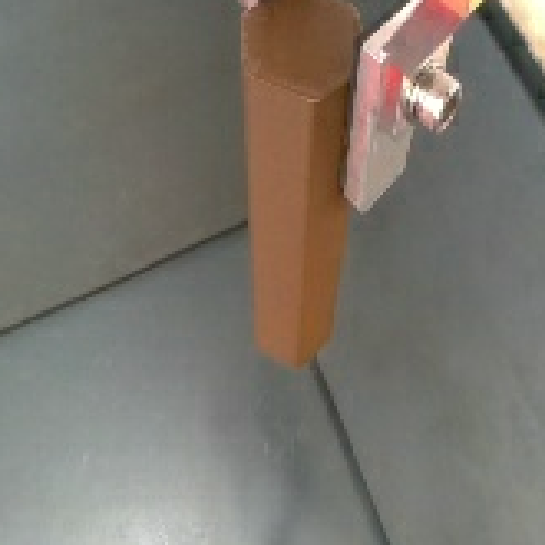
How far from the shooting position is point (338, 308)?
38.4cm

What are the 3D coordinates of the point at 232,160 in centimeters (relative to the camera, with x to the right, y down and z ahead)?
(-3.1, -6.7, 40.9)

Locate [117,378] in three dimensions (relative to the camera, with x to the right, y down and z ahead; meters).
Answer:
(-0.114, 0.058, 0.388)

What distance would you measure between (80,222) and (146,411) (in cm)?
11.4

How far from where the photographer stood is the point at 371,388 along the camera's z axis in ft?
1.20

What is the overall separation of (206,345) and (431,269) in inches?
6.78

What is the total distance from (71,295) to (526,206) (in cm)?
32.3

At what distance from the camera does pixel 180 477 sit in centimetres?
36.9

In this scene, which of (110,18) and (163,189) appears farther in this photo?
(163,189)

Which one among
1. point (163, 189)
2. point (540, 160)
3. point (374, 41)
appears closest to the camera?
point (374, 41)

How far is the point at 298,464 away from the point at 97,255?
18.9 centimetres

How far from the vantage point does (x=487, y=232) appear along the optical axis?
0.33 meters

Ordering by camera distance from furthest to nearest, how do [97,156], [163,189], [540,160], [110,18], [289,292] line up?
[163,189], [97,156], [110,18], [540,160], [289,292]

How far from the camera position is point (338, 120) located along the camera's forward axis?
0.421 ft

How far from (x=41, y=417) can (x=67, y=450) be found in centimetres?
2.7

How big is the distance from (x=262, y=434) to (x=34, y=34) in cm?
25.8

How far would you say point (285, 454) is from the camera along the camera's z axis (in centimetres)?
38.0

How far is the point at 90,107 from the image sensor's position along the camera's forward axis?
36.2 cm

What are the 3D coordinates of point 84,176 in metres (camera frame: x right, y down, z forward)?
(-0.135, -0.052, 0.373)

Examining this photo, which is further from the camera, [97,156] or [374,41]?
[97,156]

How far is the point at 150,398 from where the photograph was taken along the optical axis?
385 mm

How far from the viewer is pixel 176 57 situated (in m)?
0.37

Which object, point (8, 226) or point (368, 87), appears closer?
point (368, 87)
